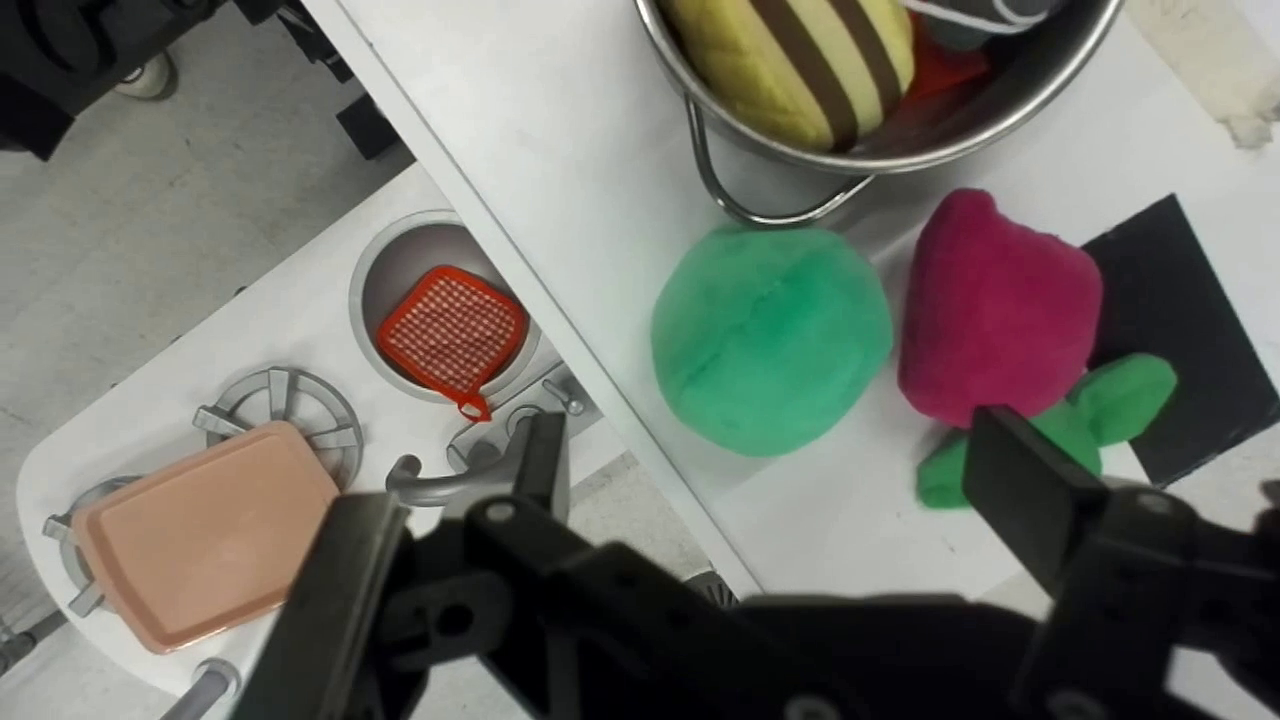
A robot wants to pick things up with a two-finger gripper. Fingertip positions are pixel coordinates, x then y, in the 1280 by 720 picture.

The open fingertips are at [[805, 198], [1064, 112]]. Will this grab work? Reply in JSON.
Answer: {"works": false, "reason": "slips"}

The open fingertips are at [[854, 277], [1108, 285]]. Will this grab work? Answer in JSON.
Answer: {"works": true}

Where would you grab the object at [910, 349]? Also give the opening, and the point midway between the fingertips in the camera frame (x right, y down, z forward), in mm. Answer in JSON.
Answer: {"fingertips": [[947, 444], [999, 169]], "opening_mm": 87, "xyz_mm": [104, -15, 229]}

